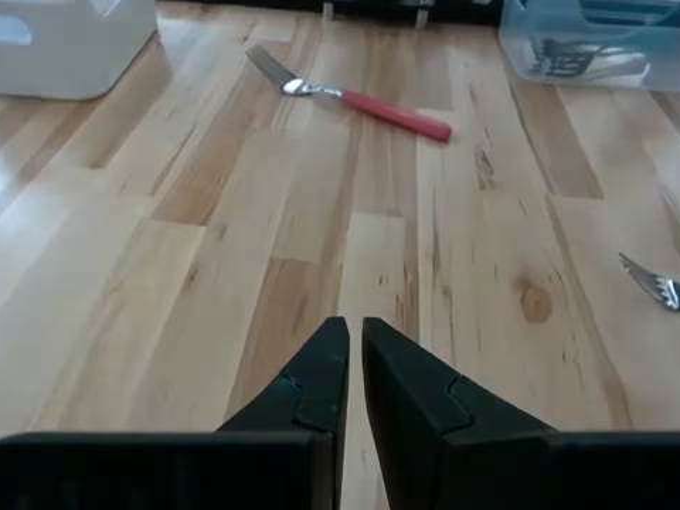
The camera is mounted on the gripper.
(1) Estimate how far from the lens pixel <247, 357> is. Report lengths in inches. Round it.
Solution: Pixel <247, 357> sits about 9 inches away.
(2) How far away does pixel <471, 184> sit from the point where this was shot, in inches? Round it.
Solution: 13 inches, roughly.
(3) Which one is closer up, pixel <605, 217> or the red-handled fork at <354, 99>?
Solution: That would be pixel <605, 217>.
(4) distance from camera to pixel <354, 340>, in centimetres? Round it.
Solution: Estimated at 23 centimetres.
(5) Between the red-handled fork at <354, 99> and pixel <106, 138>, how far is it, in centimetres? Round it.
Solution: Roughly 20 centimetres in a straight line.
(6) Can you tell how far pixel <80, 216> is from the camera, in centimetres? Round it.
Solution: That's 28 centimetres.
